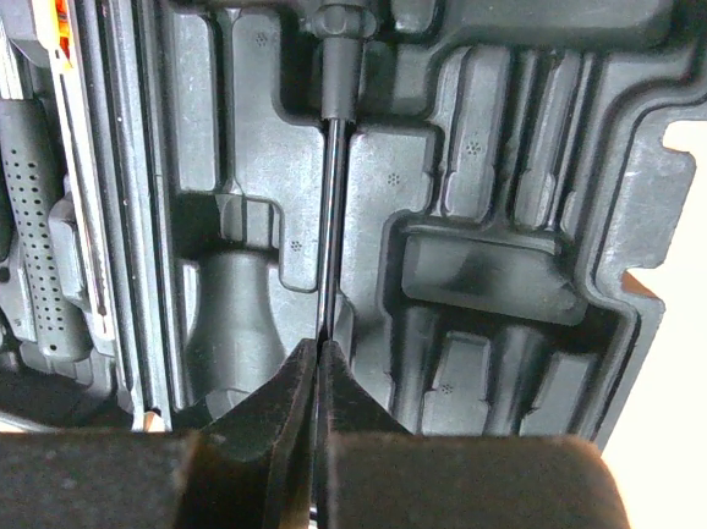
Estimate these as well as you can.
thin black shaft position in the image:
333,219
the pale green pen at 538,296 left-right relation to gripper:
can't see any pale green pen
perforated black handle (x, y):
32,208
